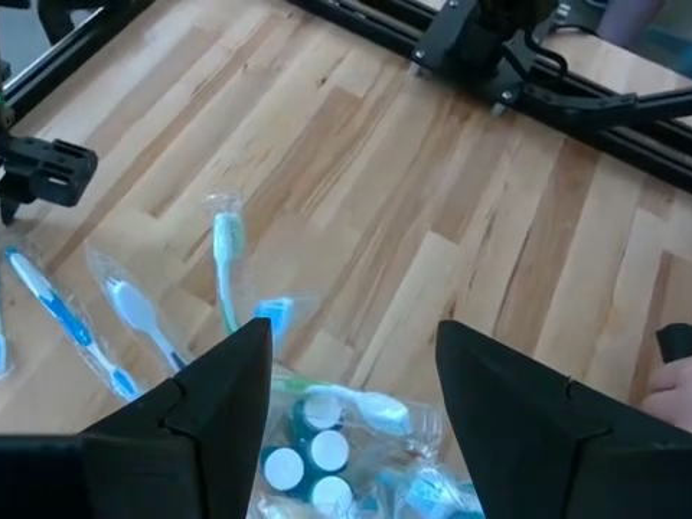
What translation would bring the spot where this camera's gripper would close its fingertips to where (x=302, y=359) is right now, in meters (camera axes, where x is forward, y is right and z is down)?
(0.283, -0.039, 0.065)

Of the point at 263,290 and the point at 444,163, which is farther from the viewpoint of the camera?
the point at 444,163

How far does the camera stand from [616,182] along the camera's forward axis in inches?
21.37

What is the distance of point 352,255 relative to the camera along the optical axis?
1.459 ft

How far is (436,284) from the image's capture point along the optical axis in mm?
448

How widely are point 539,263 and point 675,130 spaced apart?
0.249 m

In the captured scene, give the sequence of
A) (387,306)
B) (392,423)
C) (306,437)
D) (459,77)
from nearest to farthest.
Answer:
(392,423) → (306,437) → (387,306) → (459,77)

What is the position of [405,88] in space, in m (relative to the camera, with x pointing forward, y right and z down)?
(0.551, 0.068, -0.199)

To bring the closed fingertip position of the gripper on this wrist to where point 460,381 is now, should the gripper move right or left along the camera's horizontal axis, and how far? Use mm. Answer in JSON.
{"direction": "right", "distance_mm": 20}

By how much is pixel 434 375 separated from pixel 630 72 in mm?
490

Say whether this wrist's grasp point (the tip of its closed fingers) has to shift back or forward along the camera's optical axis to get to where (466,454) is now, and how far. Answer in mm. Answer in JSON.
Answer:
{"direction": "back", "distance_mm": 23}

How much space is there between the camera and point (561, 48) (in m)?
0.618

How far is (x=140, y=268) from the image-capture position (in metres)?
0.399

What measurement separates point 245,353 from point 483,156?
0.493 m

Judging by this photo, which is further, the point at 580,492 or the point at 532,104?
the point at 532,104

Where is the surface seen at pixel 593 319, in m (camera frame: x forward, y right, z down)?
(0.461, 0.234, 0.057)

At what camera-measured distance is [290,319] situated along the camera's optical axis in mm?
406

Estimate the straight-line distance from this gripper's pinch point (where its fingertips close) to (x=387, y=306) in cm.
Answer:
32.2

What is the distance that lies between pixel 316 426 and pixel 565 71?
0.497 metres

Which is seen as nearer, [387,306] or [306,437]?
[306,437]

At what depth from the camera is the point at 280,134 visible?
49.1 cm

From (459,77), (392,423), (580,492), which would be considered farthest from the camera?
(459,77)

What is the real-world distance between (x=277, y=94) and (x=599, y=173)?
0.371 meters

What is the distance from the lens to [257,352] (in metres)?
0.087

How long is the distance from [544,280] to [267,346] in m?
0.427

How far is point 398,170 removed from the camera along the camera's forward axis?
0.498 metres

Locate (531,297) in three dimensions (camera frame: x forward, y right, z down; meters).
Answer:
(0.460, 0.176, 0.037)
